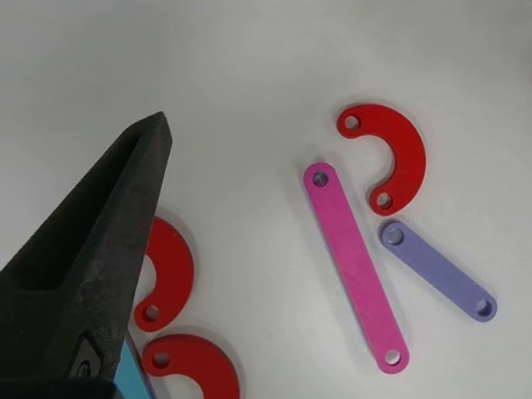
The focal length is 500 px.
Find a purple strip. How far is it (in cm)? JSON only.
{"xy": [438, 271], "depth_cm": 30.6}
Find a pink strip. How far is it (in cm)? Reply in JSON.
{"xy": [355, 267], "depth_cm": 29.3}
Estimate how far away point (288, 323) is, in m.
0.299
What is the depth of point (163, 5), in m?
0.299
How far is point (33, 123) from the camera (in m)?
0.287
